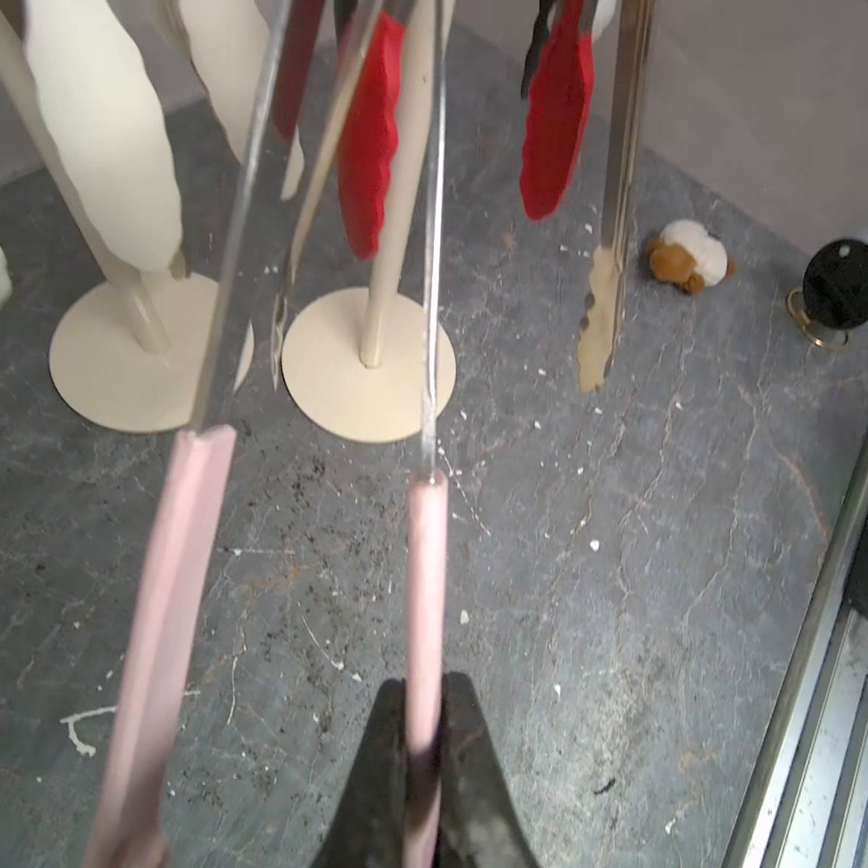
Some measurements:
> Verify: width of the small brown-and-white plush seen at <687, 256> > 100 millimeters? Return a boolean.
False
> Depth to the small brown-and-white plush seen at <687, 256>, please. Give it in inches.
19.3
